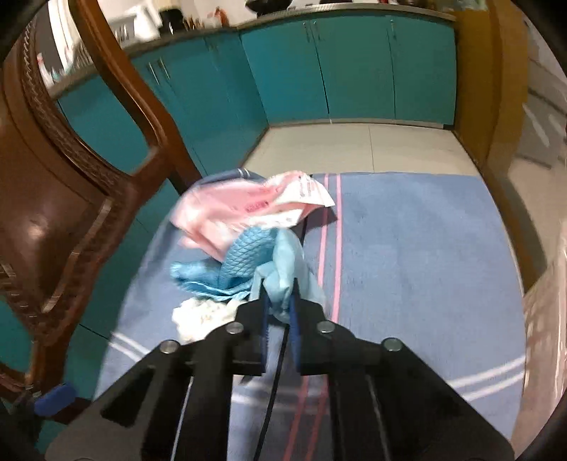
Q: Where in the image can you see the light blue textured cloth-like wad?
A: (245, 262)
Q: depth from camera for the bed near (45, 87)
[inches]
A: Not in the image.
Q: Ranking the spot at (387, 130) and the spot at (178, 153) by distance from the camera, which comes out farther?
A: The spot at (387, 130).
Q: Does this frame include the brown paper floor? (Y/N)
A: N.
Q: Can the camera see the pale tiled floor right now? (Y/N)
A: Y.
